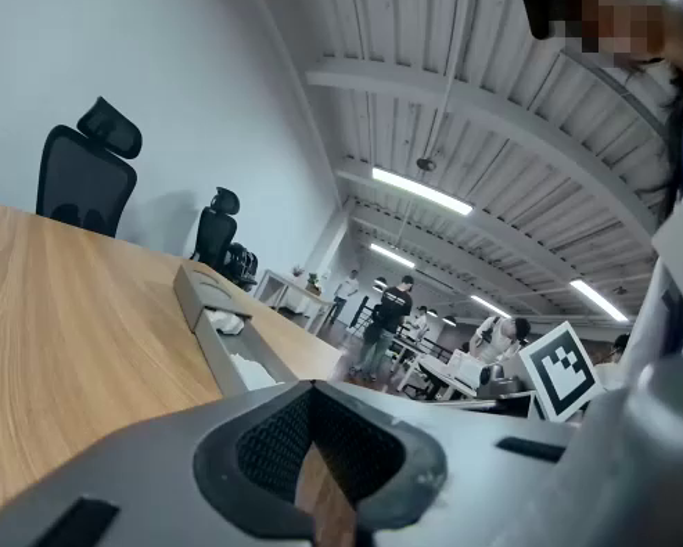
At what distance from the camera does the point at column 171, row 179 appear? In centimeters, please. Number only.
112.3
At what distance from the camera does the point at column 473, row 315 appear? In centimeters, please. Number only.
491.7
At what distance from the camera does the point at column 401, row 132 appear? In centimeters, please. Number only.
226.3
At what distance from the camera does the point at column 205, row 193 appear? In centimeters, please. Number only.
145.8
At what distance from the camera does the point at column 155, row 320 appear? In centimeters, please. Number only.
27.9
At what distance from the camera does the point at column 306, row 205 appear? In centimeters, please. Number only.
311.2
